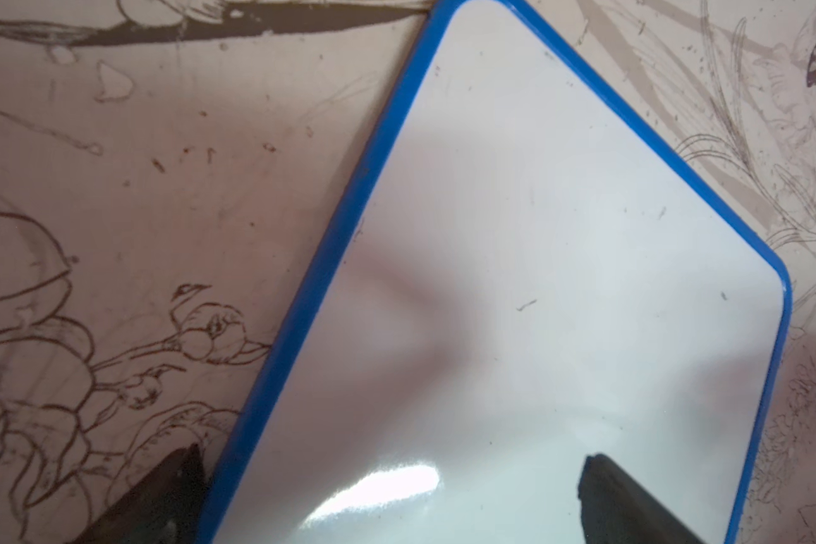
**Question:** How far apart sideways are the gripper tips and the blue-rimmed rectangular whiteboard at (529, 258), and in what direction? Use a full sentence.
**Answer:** The side offset from the fingertips to the blue-rimmed rectangular whiteboard at (529, 258) works out to 4.3cm to the right.

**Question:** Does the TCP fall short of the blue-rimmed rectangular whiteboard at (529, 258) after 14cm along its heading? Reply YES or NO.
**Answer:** NO.

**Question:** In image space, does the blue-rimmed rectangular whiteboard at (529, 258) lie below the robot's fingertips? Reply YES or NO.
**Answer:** NO.

